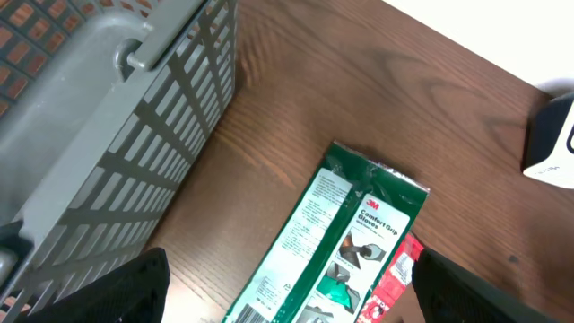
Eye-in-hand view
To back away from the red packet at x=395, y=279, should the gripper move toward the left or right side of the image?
left
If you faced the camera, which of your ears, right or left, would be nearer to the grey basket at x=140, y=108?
right
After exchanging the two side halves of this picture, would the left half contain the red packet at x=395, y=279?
yes
